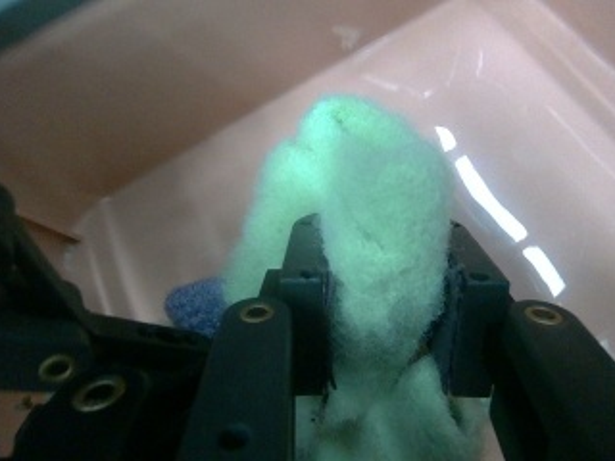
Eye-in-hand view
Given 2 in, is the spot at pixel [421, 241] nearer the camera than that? nope
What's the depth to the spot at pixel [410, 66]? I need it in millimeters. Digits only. 187
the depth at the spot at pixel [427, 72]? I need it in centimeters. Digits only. 18.5
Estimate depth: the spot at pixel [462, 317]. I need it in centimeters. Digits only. 7.4
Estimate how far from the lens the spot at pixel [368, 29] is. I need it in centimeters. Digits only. 18.5
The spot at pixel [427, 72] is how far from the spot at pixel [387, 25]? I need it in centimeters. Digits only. 2.8
